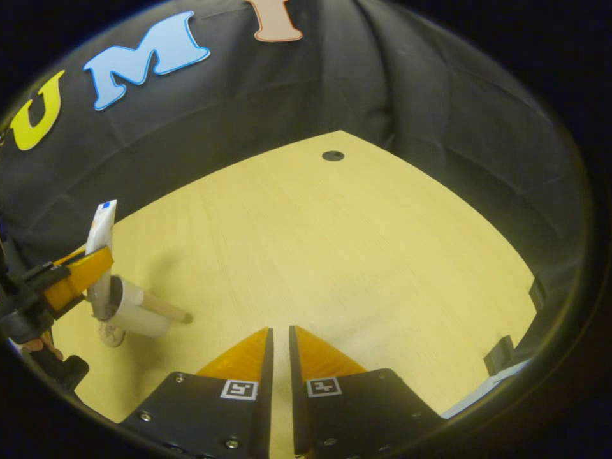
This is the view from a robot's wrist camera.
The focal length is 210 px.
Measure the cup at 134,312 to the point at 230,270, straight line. 16.6 cm
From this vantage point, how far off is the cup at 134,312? 17.0 cm
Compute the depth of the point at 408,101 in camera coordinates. 45.5 cm
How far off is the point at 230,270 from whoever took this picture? 29.6 cm
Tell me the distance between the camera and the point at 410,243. 29.5 cm
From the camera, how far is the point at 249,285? 27.6 cm
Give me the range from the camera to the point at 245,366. 8.2 cm
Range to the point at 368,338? 21.0 cm
